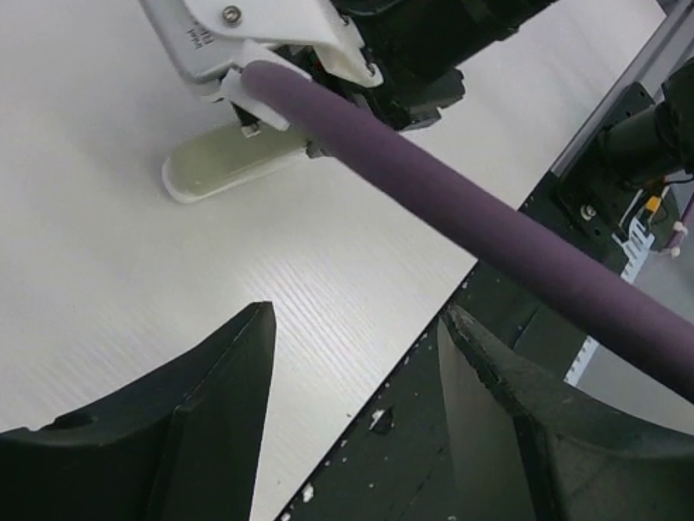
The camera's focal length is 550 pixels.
- Work out how far the spot at pixel (532, 26) is from the camera's viewpoint.
- About 0.515 m.
- Tell me which of the spot at pixel (562, 55) and the spot at pixel (105, 181) sits nearer to the lens.
- The spot at pixel (105, 181).
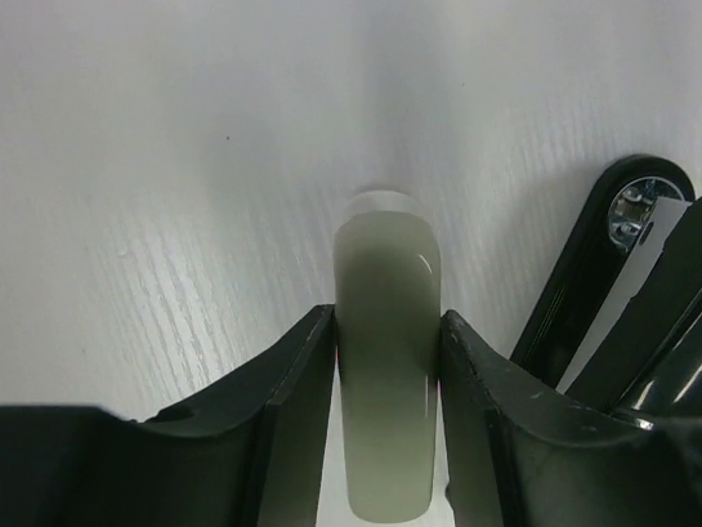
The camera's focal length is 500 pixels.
- Work out how far the spot at pixel (545, 156) is from the camera's viewpoint.
- About 0.168 m.
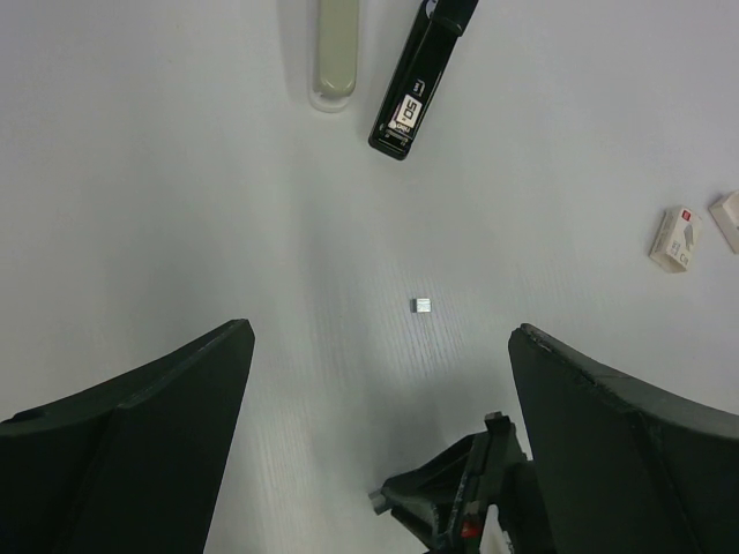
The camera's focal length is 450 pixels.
- Work out how far the spot at pixel (2, 319) is from the camera's viewpoint.
- About 0.266 m.
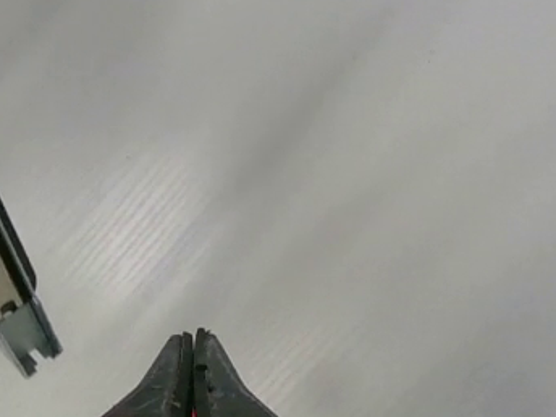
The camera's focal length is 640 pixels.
- Work out how far the spot at pixel (461, 133) is from the camera's viewpoint.
- About 0.305 m.
